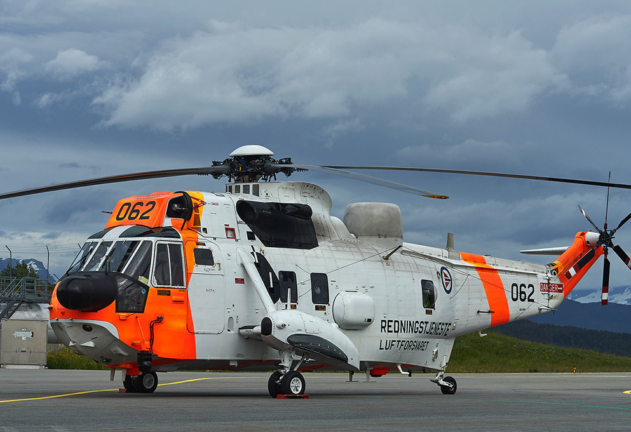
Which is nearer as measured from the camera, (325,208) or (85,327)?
(85,327)

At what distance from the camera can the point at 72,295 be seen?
60.2ft

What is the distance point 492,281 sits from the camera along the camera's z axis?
27.6 metres

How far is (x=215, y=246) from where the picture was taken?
831 inches

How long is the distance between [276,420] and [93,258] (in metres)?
7.15

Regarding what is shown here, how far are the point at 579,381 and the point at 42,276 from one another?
32964 mm

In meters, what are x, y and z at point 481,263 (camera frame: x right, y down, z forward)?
(5.45, 1.56, 27.45)

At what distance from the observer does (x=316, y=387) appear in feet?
90.2

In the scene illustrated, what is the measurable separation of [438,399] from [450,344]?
4306mm

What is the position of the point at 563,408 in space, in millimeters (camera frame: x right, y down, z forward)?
(5865, 4566, 19804)

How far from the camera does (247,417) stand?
1553 cm

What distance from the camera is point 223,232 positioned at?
21.4 metres

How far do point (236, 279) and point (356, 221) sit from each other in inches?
205

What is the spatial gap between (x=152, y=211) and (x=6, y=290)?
3532 cm

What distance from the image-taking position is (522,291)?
28.4 metres

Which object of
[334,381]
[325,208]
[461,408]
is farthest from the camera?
[334,381]

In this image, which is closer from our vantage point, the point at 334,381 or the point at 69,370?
the point at 334,381

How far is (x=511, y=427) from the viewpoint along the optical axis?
49.5ft

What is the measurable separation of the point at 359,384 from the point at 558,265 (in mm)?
8297

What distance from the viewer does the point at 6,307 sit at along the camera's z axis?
2015 inches

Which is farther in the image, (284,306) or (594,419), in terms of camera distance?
(284,306)

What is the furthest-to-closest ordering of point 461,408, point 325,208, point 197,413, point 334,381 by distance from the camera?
1. point 334,381
2. point 325,208
3. point 461,408
4. point 197,413

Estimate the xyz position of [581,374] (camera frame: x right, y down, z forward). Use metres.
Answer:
(15.27, 9.12, 48.22)
